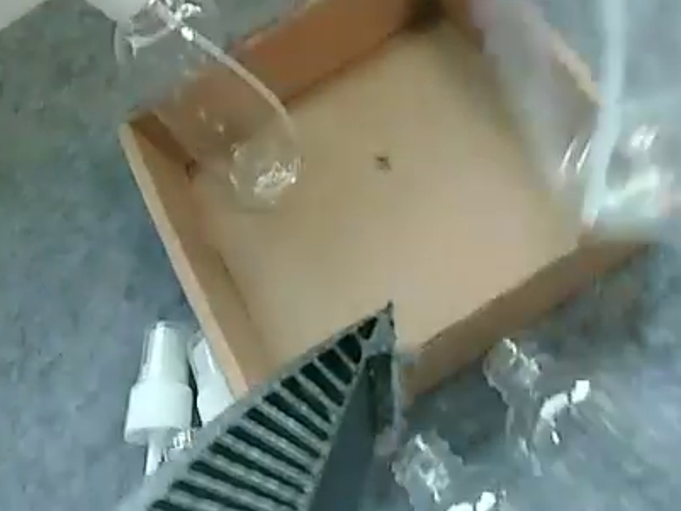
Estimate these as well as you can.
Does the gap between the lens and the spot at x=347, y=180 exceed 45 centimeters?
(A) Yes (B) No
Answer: B
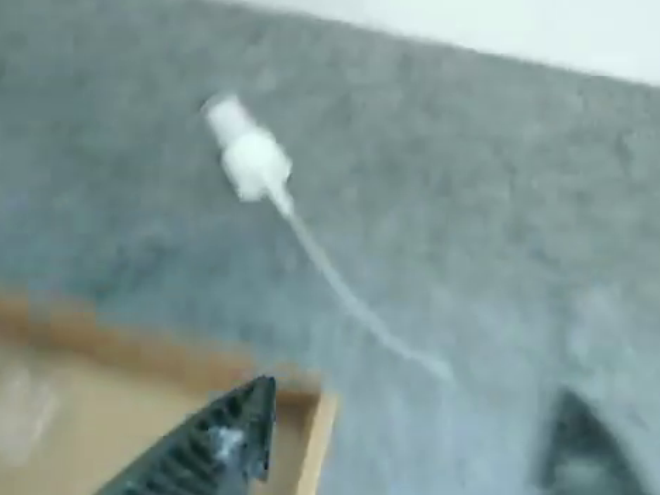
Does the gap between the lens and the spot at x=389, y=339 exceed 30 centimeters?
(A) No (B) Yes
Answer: A
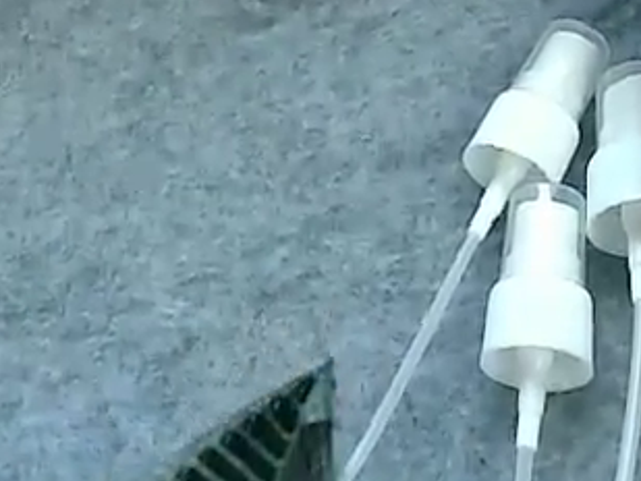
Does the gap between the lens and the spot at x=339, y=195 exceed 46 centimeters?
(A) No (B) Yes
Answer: A
